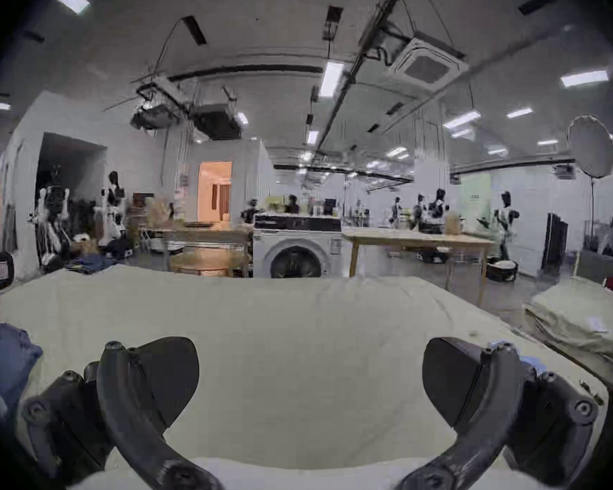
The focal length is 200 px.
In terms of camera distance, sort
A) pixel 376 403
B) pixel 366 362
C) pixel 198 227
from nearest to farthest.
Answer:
pixel 376 403 → pixel 366 362 → pixel 198 227

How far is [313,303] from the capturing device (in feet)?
2.18

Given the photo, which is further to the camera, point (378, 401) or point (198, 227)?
point (198, 227)

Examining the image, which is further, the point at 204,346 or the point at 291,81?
the point at 291,81

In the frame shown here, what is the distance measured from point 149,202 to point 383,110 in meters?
8.21

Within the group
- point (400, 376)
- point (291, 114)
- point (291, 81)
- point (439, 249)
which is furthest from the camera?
point (291, 114)

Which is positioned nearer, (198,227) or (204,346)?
(204,346)

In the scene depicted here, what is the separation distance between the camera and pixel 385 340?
445 millimetres

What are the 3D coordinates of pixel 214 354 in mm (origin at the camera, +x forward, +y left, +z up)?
(364, 198, -236)

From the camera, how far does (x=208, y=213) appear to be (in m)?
6.36

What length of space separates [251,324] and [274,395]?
0.810 ft

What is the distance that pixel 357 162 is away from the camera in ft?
26.54

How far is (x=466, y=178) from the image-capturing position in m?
3.81

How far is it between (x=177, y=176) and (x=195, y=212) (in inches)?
50.68

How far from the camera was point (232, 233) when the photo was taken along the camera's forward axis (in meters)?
1.38

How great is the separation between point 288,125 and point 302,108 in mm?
1086

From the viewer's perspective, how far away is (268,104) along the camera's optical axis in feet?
20.84

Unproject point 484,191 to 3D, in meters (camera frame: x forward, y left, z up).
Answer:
(3.186, -3.919, 1.150)

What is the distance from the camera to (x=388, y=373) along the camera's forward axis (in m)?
0.33

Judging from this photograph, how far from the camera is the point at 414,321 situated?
1.731 ft

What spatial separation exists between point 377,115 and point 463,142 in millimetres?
3777

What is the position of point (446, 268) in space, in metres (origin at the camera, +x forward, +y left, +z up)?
(3.216, -2.656, -0.465)

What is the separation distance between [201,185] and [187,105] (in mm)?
2638
